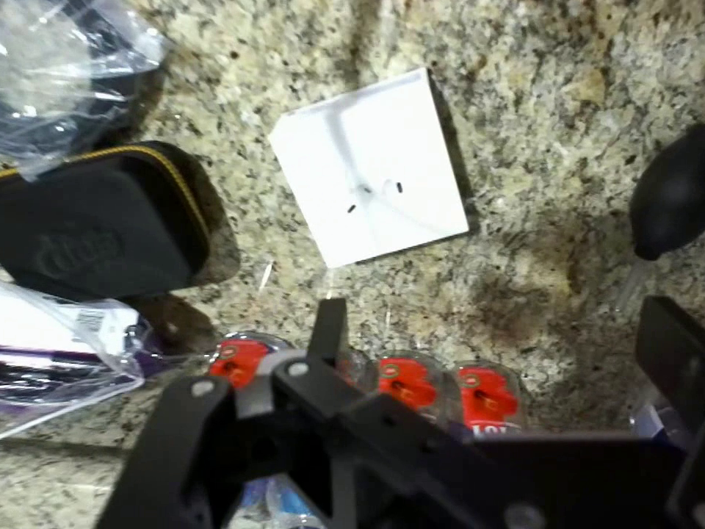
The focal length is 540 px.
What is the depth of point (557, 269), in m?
0.424
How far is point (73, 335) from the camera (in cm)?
40.7
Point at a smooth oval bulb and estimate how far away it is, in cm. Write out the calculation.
Position in the image: (680, 192)
Edge pixels: (632, 194), (698, 237)
Size in the image = sqrt((698 - 632)^2 + (237 - 194)^2) = 79 px
Real size: about 5.0 cm
Depth = focal length * real size / size in the image = 540 * 5.0 / 79 = 34.2 cm
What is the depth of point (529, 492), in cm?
7.2
